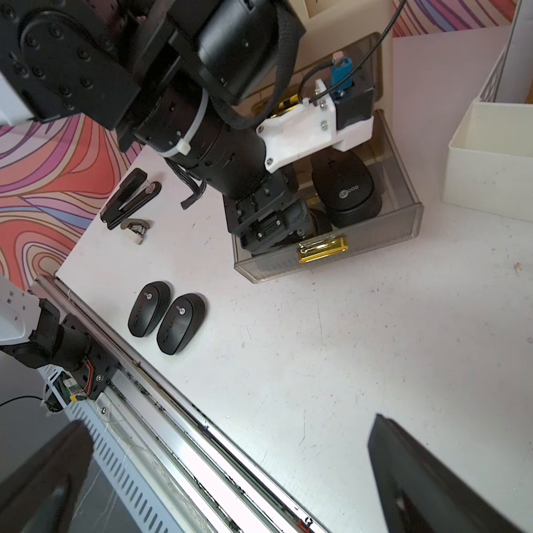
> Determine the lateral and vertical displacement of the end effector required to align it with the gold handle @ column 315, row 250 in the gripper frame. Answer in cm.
The gripper should go 9.2 cm right and 5.4 cm down.
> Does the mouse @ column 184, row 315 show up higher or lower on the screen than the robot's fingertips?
In the 2D image, the mouse @ column 184, row 315 appears higher than the robot's fingertips.
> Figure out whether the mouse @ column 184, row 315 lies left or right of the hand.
Hmm, left.
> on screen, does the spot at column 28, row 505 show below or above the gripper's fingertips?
The spot at column 28, row 505 appears below the gripper's fingertips in the image.
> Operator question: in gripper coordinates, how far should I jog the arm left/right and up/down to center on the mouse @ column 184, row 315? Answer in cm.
The in-plane displacement from the gripper axis to the mouse @ column 184, row 315 amounts to 8.1 cm left and 18.4 cm down.
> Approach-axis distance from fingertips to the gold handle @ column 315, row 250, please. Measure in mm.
259 mm or so.
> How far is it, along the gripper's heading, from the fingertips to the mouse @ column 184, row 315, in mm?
320 mm from the fingertips.
